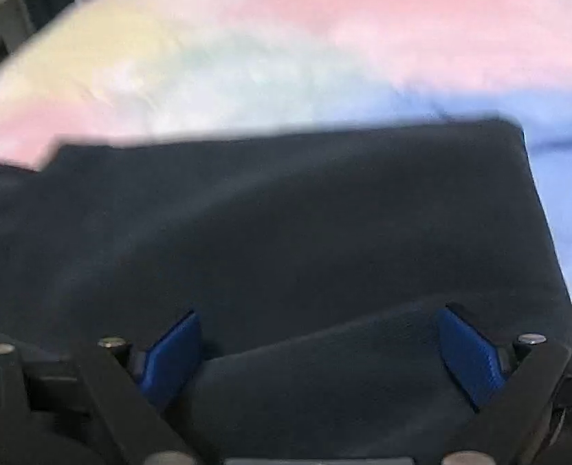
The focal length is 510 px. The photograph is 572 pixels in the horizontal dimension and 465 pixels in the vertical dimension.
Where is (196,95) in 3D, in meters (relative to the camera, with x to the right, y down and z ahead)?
(-0.081, -0.121, 0.444)

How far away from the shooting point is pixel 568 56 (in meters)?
0.409

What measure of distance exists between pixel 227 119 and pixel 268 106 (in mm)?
37

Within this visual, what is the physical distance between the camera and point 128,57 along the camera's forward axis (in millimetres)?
526

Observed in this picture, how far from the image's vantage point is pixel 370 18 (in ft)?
1.696

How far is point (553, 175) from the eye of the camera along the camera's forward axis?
29.6 centimetres

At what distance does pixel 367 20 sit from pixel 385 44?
62 mm

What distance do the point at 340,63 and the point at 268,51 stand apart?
8.3 centimetres

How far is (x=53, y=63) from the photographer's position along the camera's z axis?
0.551 m

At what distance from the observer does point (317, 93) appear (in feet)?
1.389

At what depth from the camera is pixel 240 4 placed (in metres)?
0.593

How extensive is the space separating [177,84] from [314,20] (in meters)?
0.178

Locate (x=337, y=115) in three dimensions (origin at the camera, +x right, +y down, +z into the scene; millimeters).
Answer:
(40, -91, 394)

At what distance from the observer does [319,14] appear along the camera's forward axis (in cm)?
54.4

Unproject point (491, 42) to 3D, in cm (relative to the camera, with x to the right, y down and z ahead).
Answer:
(19.8, -18.3, 44.6)

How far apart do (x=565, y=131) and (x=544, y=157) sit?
0.120ft

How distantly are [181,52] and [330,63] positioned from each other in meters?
0.167

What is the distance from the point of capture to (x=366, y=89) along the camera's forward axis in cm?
41.5
